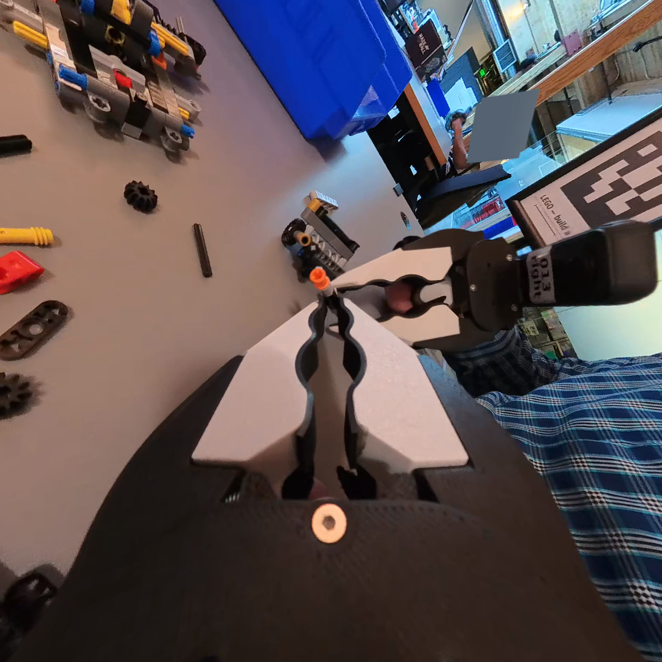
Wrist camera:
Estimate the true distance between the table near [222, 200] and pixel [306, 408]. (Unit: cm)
Looks like 16.1cm.
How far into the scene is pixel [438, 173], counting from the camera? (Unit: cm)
Pixel [438, 173] sits about 177.5cm away.
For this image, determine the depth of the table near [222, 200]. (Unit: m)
I'd estimate 0.179m.
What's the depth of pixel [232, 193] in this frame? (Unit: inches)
Maybe 7.4in.
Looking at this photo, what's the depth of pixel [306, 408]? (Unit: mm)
Estimated at 76mm.
